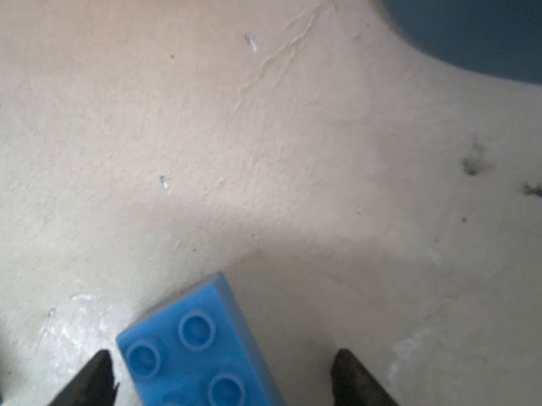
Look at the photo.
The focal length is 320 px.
- Estimate how far from the lens the blue lego @ x=212, y=387 is.
- 0.083 metres
- Distance of pixel x=335, y=334 from the lens?
- 0.106 metres
- Is pixel x=225, y=94 nearer than 0.14 metres to the camera or not?
- Yes
- Tell me the distance between the camera and pixel x=354, y=349.
- 0.106 metres
- From where this photo was taken, how far away is pixel x=450, y=127?
- 0.109 metres
- Quick one: depth of pixel x=527, y=376?
- 0.107 metres
